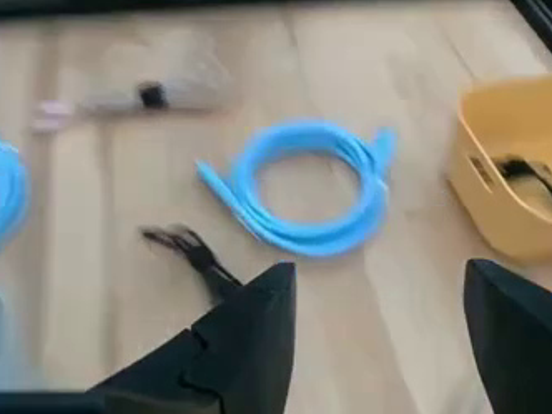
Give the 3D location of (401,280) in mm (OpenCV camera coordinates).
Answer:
(98, 57, 414)

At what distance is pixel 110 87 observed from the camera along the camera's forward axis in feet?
1.743

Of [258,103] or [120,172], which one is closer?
[120,172]

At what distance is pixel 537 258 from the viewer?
422mm

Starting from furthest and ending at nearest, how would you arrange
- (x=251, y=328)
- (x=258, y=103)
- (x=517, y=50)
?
(x=517, y=50) → (x=258, y=103) → (x=251, y=328)

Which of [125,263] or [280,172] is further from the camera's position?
[280,172]

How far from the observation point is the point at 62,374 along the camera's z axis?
1.203 feet

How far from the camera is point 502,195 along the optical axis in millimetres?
378

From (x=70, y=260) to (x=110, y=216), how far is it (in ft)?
0.149

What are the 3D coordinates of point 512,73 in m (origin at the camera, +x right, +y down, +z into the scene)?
(0.263, -0.148, 0.569)

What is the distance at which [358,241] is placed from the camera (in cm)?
42.0

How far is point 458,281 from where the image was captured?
0.414m

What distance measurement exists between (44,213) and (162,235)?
3.81 inches

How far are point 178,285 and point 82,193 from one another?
0.391ft

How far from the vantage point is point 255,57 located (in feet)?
1.861

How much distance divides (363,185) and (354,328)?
12.6 centimetres

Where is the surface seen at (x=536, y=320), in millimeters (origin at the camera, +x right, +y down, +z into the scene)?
(37, 16, 73)

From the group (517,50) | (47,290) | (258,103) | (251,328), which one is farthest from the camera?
(517,50)

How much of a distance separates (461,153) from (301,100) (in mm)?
174

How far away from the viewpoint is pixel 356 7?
2.068ft

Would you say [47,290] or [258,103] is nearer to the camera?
[47,290]

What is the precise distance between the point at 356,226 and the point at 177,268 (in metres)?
0.142

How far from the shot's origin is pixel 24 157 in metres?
0.476
